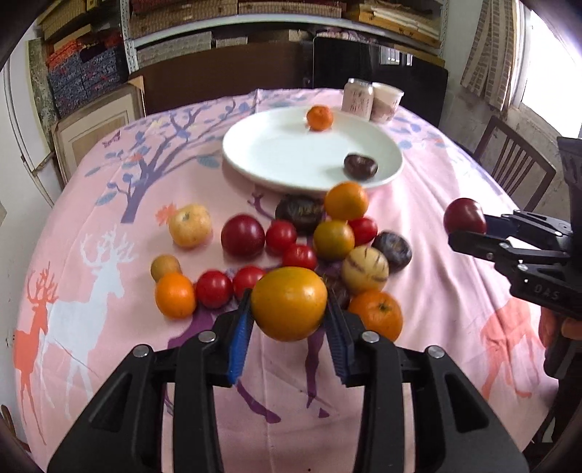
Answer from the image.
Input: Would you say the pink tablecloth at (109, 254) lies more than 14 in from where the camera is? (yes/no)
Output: No
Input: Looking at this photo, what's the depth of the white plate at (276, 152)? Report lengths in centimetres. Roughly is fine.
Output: ~31 cm
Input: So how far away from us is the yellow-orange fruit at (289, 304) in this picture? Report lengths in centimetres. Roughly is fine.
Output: ~9 cm
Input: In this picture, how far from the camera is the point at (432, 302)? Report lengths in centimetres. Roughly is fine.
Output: ~17 cm
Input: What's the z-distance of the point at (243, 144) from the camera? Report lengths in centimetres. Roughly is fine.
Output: ~31 cm
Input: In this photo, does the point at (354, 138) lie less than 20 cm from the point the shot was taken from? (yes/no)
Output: No
